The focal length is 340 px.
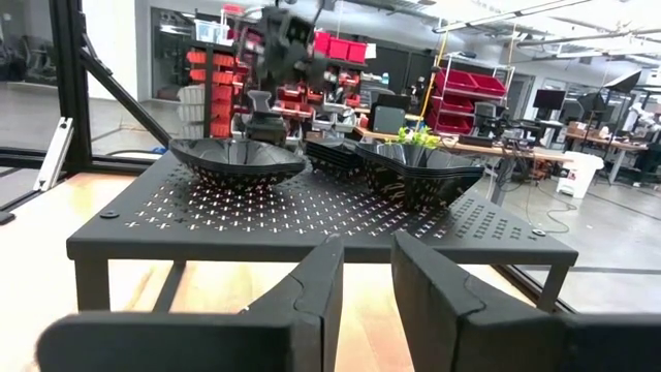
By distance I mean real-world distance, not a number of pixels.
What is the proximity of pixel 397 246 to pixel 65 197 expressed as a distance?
0.639 metres

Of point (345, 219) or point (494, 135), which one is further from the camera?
point (494, 135)

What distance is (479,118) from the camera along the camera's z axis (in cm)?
344.8

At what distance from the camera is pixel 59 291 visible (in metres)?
0.338

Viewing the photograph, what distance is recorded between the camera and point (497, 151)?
2515 millimetres

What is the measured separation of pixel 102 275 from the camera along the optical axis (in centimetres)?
17.6

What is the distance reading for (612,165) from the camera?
4469mm

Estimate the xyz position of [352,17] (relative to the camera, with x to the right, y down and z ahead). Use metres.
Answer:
(0.274, -2.170, 4.238)

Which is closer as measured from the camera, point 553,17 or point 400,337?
point 400,337

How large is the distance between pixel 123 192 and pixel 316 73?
0.397 metres

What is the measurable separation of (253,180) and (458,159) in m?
0.187

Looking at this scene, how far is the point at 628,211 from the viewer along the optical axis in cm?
397.3

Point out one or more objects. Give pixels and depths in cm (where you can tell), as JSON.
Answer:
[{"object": "square plate", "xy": [419, 169], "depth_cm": 25.4}, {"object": "wavy-rimmed dish", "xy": [238, 160]}]

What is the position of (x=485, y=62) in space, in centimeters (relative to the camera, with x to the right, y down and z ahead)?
(204.1, -164.6, 437.8)

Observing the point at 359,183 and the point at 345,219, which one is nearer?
the point at 345,219

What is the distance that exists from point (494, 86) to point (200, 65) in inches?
113.86

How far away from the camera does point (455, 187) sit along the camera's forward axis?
0.277m

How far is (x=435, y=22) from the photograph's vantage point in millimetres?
4290
